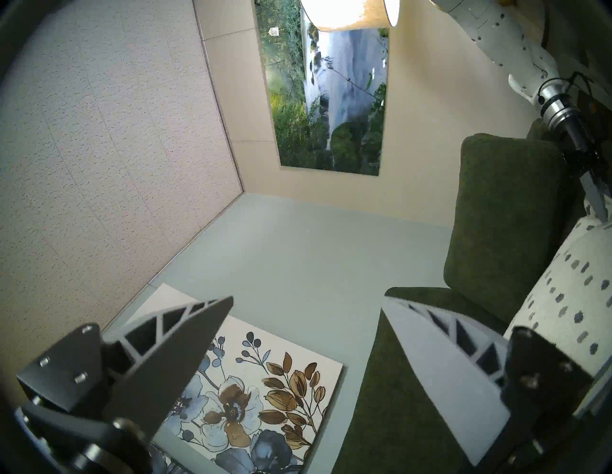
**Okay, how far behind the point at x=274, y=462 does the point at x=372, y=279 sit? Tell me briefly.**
Approximately 25.4 inches.

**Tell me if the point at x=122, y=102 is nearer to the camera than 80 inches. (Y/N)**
Y

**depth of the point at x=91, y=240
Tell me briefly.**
I'd estimate 45.8 inches.

